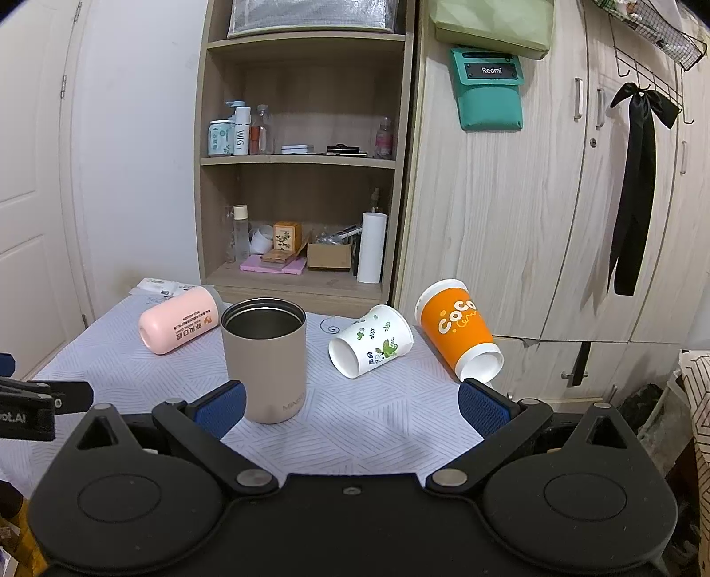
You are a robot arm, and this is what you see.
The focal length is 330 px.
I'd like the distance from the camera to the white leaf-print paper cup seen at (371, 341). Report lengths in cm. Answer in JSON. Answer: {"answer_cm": 36}
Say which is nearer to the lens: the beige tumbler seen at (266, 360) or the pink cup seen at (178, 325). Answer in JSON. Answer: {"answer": "beige tumbler"}
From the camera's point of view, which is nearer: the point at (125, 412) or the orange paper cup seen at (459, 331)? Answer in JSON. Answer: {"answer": "point at (125, 412)"}
